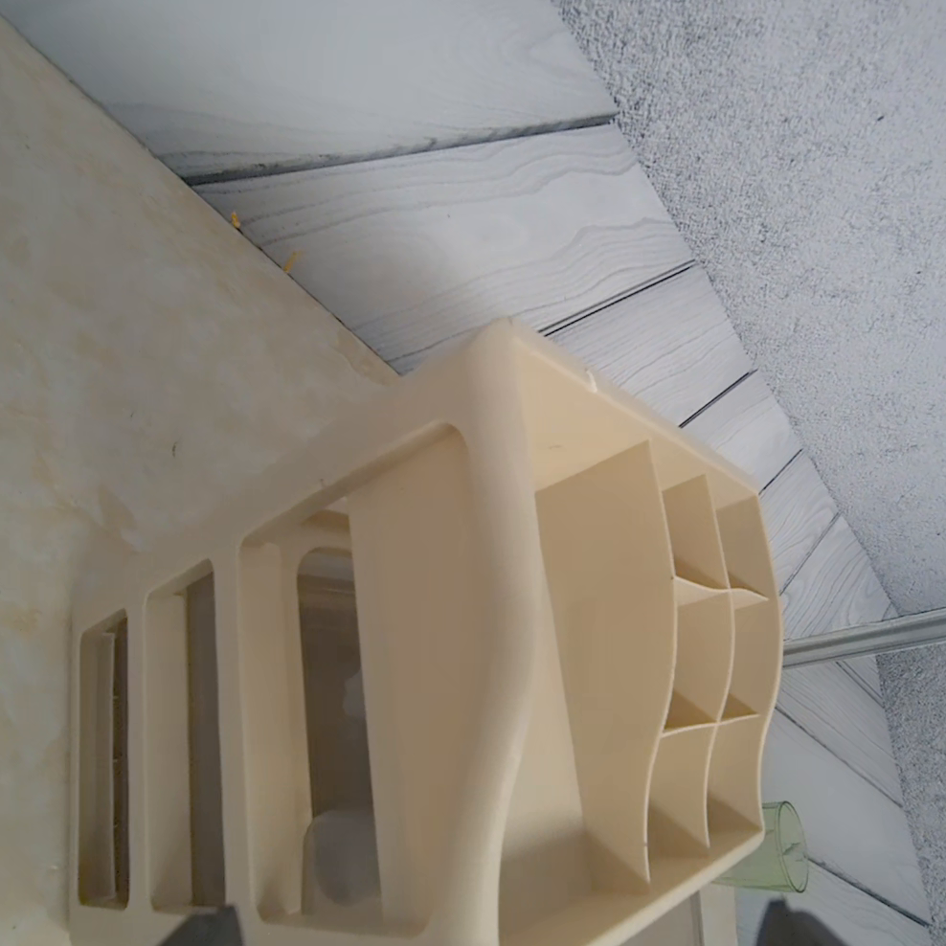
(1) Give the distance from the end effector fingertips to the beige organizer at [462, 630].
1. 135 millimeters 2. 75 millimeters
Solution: 2
